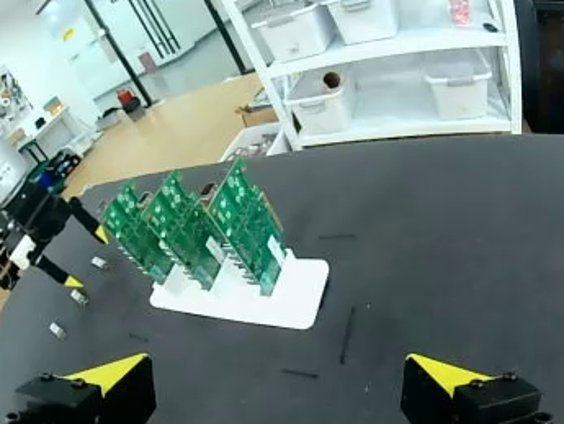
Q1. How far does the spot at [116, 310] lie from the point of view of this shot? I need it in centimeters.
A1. Its depth is about 44.1 cm.

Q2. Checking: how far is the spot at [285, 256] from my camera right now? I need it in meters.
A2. The spot at [285, 256] sits about 0.354 m away.

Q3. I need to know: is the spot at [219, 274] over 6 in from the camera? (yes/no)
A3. yes

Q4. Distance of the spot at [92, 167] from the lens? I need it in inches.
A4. Roughly 126.2 in.

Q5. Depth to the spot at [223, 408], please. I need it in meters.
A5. 0.279 m.

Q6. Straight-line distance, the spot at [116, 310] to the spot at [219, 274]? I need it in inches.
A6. Looks like 7.8 in.

